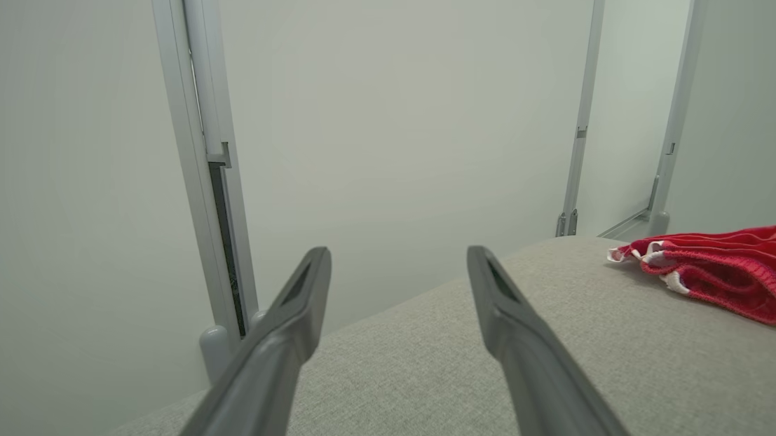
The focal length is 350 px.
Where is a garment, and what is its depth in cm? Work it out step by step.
Location: (729, 273)
Opposite edges: (716, 305), (742, 230)
Size in the image = √((742 − 716)² + (305 − 230)²) = 79 px
Physical size ≈ 7.4 cm
Depth = focal length × physical size / size in the image = 350 × 7.4 / 79 = 32.8 cm
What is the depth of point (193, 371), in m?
0.510
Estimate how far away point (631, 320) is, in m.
0.293
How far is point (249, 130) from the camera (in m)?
0.474
